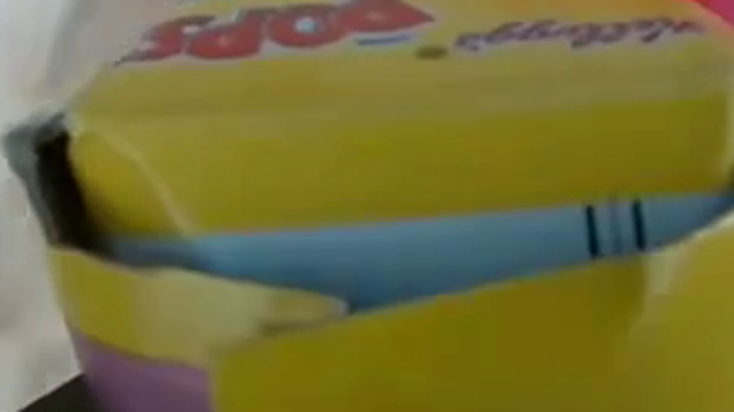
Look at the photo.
3D dist the spot at (x=8, y=291) to the spot at (x=240, y=408) = 244 mm
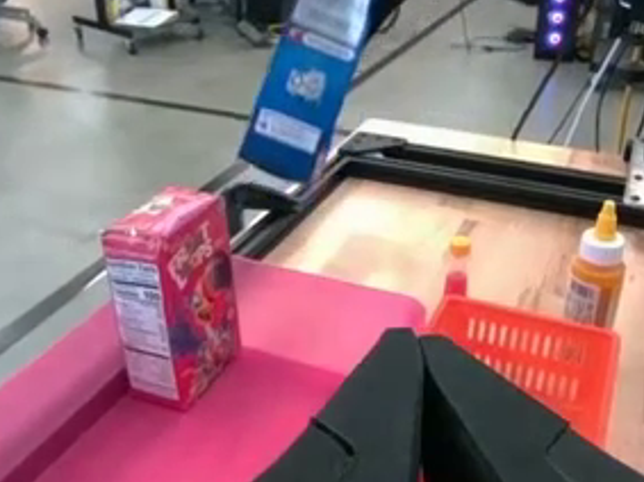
3D dist the spot at (x=642, y=414) to the spot at (x=55, y=21) = 5172 mm
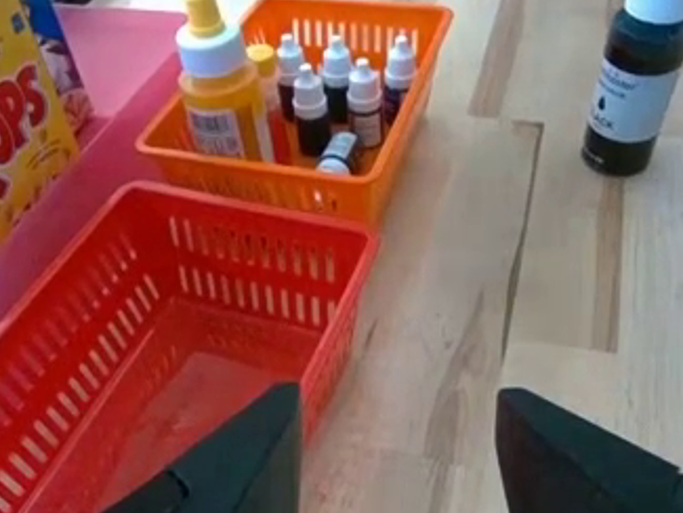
3D dist the spot at (x=78, y=190) to the spot at (x=446, y=429) = 175 mm
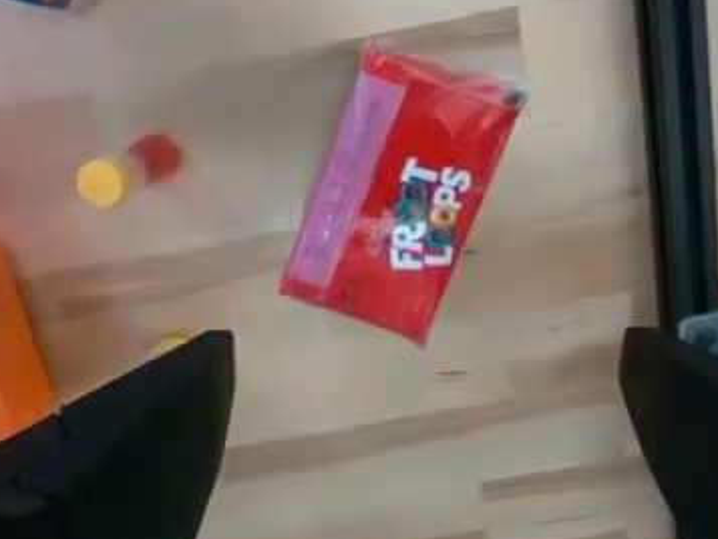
3D dist the spot at (x=228, y=53) to the spot at (x=306, y=491) = 211 mm
